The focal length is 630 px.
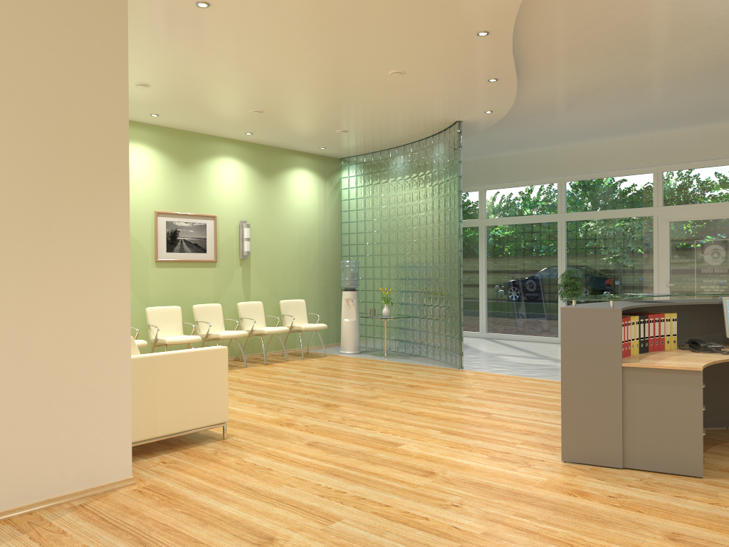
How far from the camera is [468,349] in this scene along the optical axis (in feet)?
35.0

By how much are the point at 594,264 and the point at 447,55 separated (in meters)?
6.25

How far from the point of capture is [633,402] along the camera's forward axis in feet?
13.8

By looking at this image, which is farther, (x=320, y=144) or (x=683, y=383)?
(x=320, y=144)

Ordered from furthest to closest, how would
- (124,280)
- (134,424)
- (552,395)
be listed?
(552,395), (134,424), (124,280)

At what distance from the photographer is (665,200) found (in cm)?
1016

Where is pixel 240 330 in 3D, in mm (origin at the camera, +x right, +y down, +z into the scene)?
(-1742, 808, 8904)

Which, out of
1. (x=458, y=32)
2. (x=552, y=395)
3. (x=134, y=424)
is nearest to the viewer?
(x=134, y=424)

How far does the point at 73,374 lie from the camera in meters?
3.73

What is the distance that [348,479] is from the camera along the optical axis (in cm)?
405

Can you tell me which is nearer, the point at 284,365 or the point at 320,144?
the point at 284,365

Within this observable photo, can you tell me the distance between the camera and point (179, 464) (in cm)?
441

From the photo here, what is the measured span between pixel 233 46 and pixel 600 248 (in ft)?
24.9

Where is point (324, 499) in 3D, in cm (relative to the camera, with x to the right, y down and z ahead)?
(-23, 133, 370)

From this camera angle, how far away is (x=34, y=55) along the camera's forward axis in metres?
3.57

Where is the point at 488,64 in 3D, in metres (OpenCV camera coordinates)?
(1.22, -2.05, 6.18)

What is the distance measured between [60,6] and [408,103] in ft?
15.0

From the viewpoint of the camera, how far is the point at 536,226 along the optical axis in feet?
38.3

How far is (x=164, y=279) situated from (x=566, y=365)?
19.8 feet

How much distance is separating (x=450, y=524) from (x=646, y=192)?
8594 millimetres

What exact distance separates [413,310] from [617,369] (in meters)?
5.82

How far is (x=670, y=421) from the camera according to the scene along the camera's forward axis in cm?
410

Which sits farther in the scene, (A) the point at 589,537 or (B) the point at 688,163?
(B) the point at 688,163
